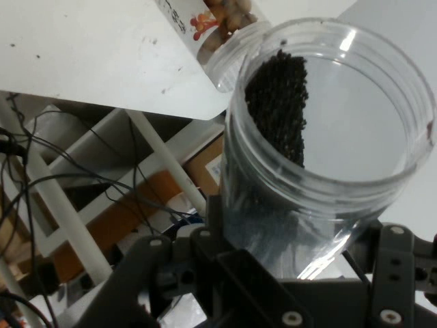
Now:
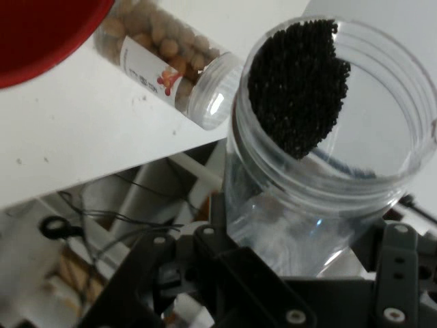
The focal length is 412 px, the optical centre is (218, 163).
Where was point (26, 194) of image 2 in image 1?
[1, 85]
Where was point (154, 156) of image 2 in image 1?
[135, 106]
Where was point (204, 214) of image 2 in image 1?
[147, 188]
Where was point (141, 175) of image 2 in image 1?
[101, 125]
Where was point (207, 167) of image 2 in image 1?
[167, 145]
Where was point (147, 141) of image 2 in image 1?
[136, 87]
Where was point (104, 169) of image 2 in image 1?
[85, 95]
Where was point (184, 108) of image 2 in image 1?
[205, 61]
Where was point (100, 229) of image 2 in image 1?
[40, 160]
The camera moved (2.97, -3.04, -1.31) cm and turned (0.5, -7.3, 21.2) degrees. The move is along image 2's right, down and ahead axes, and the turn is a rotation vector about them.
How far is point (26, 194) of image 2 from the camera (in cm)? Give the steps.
In image 1: (1, 85)
Lens distortion: small
Without the rotation = (1, 85) rotated by (-0.5, 7.3, -21.2) degrees = (52, 163)
Disparity in y = 163 - 194 = -31 px
Pixels from centre = 163 - 163 = 0 px
Depth = (focal length * move down - pixels from centre * move ahead) / disparity = (412 * (-3.04) - 0 * (-1.31)) / (-31) = (-1252.48 - 0) / (-31) = -1252.48 / (-31) = 40.4 cm
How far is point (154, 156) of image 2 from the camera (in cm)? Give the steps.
In image 1: (135, 106)
Lens distortion: small
Without the rotation = (135, 106) rotated by (-0.5, 7.3, -21.2) degrees = (174, 134)
Disparity in y = 134 - 156 = -22 px
Pixels from centre = 134 - 163 = -29 px
Depth = (focal length * move down - pixels from centre * move ahead) / disparity = (412 * (-3.04) - (-29) * (-1.31)) / (-22) = (-1252.48 - 37.99) / (-22) = -1290.47 / (-22) = 58.7 cm
